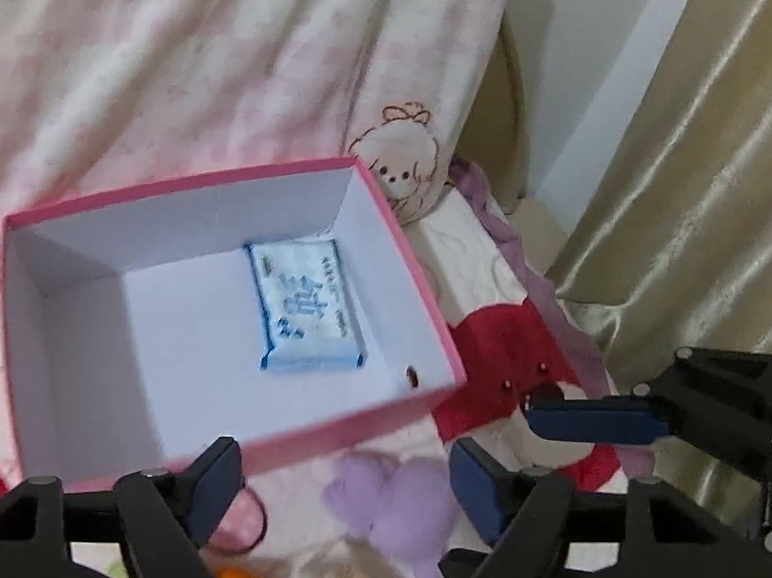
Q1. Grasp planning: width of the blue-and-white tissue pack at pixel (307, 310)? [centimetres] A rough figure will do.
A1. 8 cm.

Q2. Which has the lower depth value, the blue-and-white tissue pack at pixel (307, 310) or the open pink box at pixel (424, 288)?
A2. The open pink box.

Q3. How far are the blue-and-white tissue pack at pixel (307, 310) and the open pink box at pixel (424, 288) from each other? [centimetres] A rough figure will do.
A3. 11 cm.

